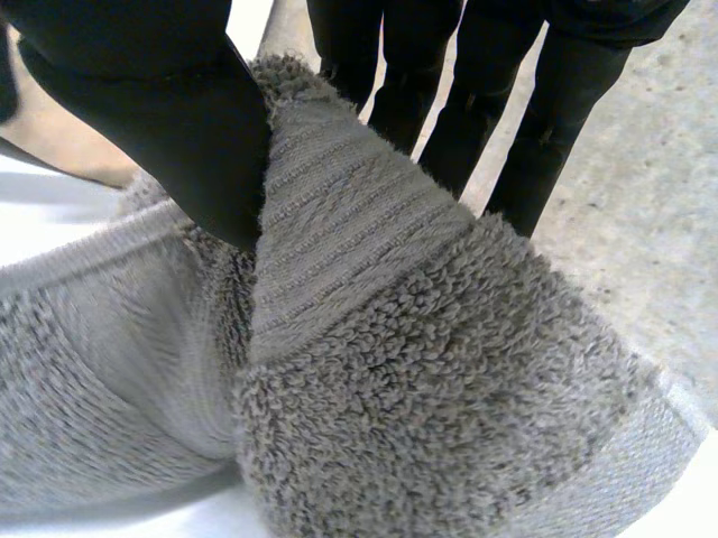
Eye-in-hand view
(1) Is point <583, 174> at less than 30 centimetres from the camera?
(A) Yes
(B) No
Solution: B
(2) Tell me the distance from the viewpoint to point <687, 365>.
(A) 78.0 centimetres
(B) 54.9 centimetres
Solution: B
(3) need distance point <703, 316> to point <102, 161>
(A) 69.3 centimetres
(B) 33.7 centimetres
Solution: A
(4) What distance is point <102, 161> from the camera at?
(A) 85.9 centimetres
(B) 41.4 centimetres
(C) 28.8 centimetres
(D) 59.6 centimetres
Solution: B
